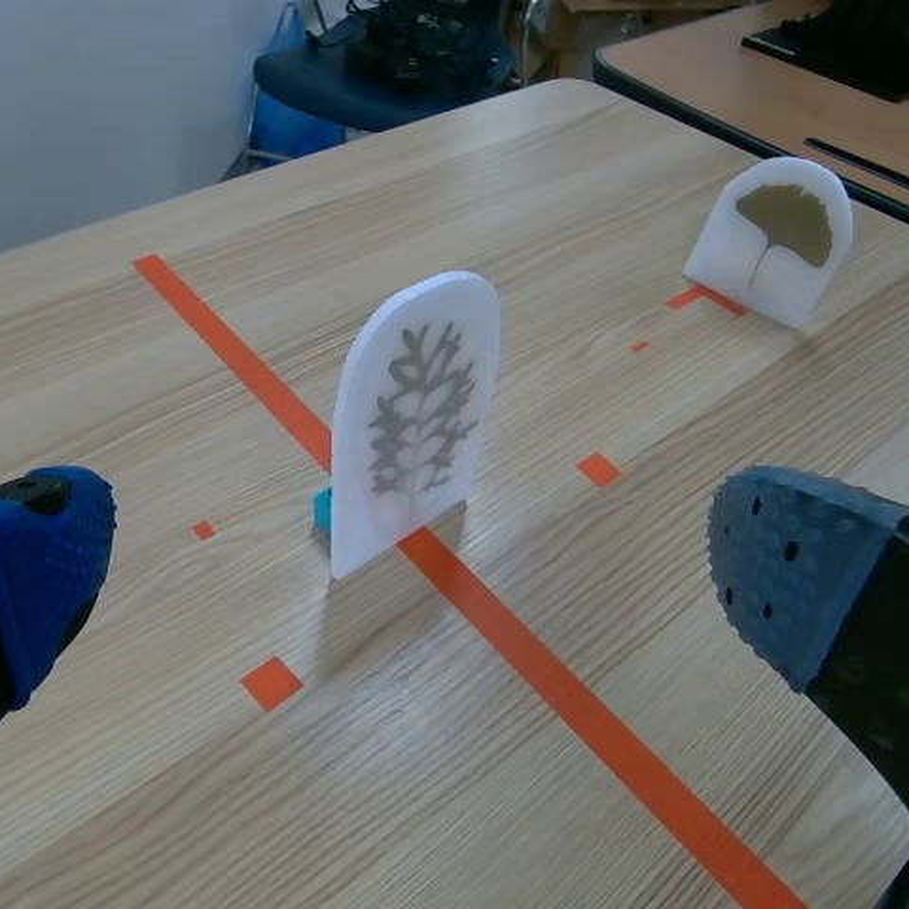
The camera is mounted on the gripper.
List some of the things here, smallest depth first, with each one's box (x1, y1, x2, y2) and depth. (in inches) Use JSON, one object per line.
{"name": "white rounded board", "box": [331, 273, 500, 578], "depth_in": 12.0}
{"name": "white rounded board", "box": [684, 157, 852, 328], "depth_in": 19.2}
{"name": "dark blue chair", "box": [254, 0, 515, 133], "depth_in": 57.0}
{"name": "black device", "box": [345, 0, 498, 97], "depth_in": 58.3}
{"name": "blue plastic bag", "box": [250, 2, 345, 157], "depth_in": 73.4}

